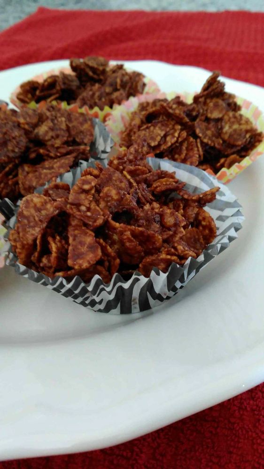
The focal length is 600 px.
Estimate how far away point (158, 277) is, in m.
0.19
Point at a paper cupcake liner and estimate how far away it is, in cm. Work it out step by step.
Pixel: (89, 112)
Opposite edges: (12, 92), (159, 91)
Span in the image = √((159 − 12)² + (92 − 91)²) = 147 px
True span ≈ 6.7 cm
Distance = focal length × true span / span in the image = 600 × 6.7 / 147 = 27.3 cm
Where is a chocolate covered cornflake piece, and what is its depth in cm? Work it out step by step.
Pixel: (112, 224)
Opposite edges: (11, 234), (209, 215)
Span in the image = √((209 − 11)² + (234 − 215)²) = 199 px
True span ≈ 6.4 cm
Distance = focal length × true span / span in the image = 600 × 6.4 / 199 = 19.3 cm
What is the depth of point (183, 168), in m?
0.22
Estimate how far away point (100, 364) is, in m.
0.19
